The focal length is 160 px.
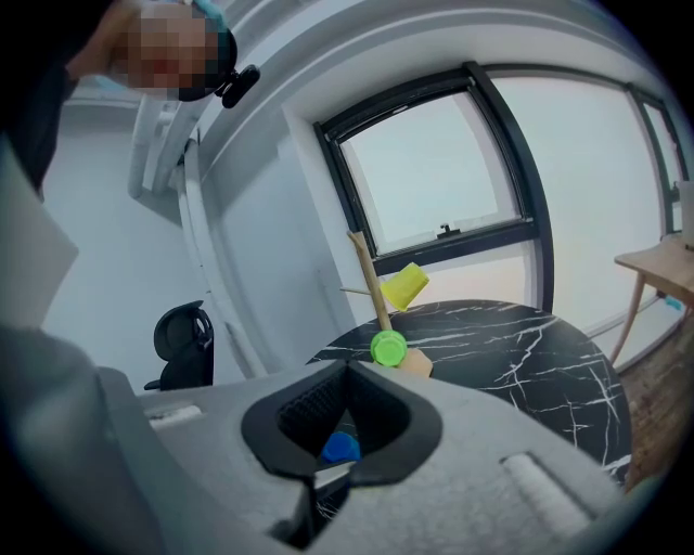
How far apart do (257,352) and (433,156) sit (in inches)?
71.27

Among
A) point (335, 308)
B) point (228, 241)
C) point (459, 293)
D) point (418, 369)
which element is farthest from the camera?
point (228, 241)

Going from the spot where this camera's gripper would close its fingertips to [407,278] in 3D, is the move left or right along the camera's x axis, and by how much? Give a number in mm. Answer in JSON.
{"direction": "right", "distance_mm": 116}

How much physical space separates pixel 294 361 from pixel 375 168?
128.5 centimetres

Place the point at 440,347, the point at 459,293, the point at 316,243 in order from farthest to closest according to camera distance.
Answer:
the point at 459,293, the point at 316,243, the point at 440,347

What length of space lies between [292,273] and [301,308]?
0.598 ft

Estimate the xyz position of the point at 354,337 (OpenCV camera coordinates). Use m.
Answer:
(0.019, 0.238, 0.610)

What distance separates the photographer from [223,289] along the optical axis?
77.2cm

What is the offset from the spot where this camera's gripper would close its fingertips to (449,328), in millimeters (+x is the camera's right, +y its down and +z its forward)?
(314, 108, 335)

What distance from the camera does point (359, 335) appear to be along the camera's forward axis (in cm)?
61.1

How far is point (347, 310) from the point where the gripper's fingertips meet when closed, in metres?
0.578

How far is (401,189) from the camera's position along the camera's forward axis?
78.6 centimetres

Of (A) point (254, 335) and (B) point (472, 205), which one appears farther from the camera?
(A) point (254, 335)

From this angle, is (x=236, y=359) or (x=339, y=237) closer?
(x=339, y=237)

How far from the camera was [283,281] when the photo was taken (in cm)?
79.7

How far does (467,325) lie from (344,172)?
89.2cm

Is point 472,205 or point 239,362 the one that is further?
point 239,362

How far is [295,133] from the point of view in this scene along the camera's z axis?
1.874 ft

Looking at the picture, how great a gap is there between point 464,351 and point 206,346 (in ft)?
2.741

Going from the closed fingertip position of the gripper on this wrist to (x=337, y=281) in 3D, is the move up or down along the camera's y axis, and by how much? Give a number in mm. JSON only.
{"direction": "up", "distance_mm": 34}

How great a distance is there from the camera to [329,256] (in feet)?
2.092

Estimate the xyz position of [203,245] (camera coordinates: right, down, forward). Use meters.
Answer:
(-0.789, -0.168, 0.701)

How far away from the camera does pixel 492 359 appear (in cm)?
26.7

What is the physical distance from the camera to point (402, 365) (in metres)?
0.361

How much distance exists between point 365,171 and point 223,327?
1.194m

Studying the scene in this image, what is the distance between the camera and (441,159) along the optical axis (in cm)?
65.7

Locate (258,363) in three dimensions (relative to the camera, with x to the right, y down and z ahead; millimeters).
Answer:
(-550, 530, 848)
